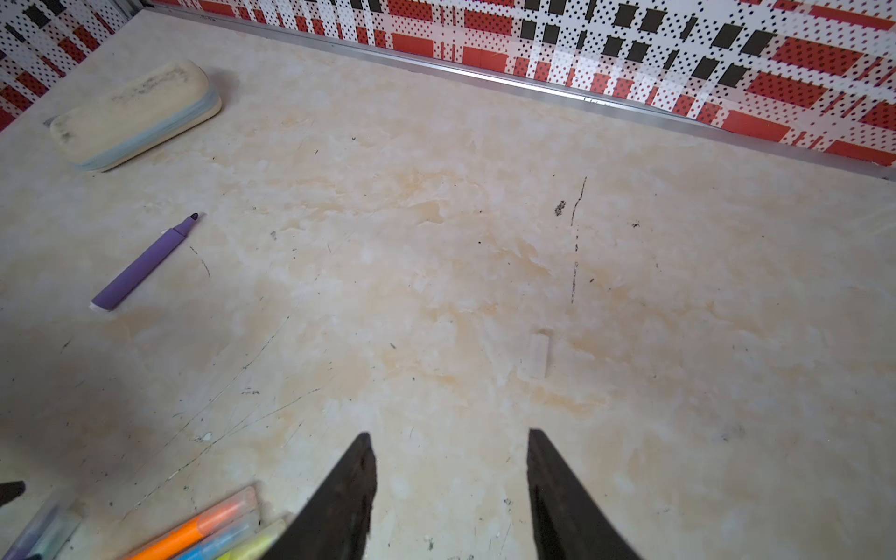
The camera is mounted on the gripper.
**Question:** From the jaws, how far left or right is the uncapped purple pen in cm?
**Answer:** left by 31.6 centimetres

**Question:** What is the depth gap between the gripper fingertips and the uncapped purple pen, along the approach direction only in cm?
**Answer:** 22.8 centimetres

